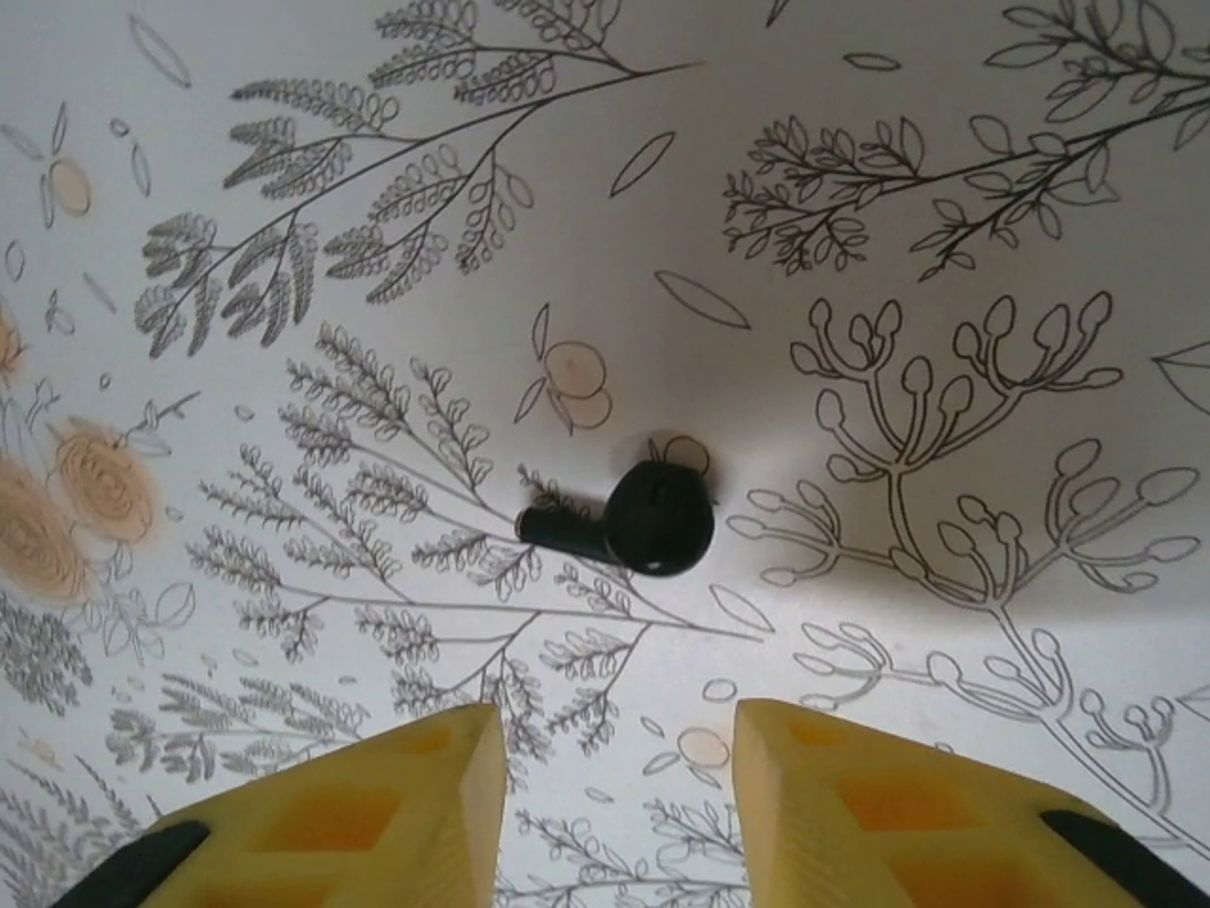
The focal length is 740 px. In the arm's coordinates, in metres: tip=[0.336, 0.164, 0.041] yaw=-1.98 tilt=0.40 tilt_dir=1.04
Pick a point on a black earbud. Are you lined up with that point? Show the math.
Black earbud: at (653, 530)
Where the gripper would land: (686, 613)
Error right in the image ~ -0.003 m
Error up in the image ~ 0.019 m
Image right, in the arm's axes = (cos(yaw), sin(yaw)) = (cos(-1.98), sin(-1.98)) = (-0.398, -0.917)
Image up, in the arm's axes = (-sin(yaw), cos(yaw)) = (0.917, -0.398)
Move = error right * image right + error up * image up = -0.003 * (-0.398, -0.917) + 0.019 * (0.917, -0.398) = (0.019, -0.005) m
Target = tip + move = (0.336, 0.164) + (0.019, -0.005) = (0.355, 0.159) m
Distance to move = sqrt(0.019**2 + (-0.005)**2) = 0.01965 m
Lined up (within 0.02 m)? 0.01965 < 0.02, so yes
